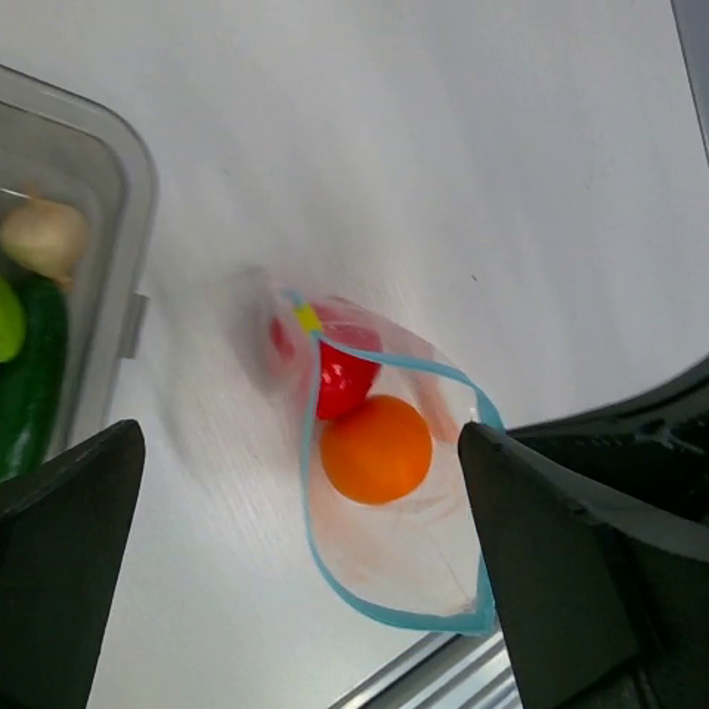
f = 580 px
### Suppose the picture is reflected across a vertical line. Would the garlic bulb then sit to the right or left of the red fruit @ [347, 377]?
Right

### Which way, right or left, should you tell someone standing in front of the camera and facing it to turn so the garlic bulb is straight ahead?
Right

